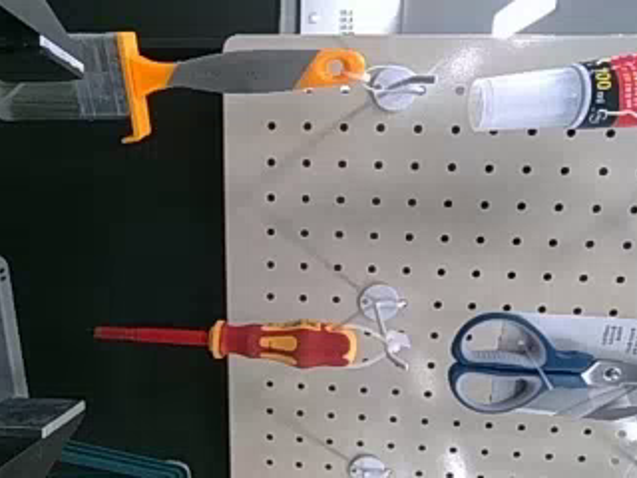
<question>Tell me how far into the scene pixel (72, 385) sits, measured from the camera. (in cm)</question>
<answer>about 42.4 cm</answer>
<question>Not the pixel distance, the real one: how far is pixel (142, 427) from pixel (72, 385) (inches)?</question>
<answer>about 3.3 in</answer>
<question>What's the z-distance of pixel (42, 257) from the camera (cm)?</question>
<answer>about 39.0 cm</answer>
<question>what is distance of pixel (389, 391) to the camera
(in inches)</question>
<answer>about 15.7 in</answer>
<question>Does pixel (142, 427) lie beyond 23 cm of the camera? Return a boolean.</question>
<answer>true</answer>
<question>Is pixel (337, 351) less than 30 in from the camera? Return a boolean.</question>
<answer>true</answer>
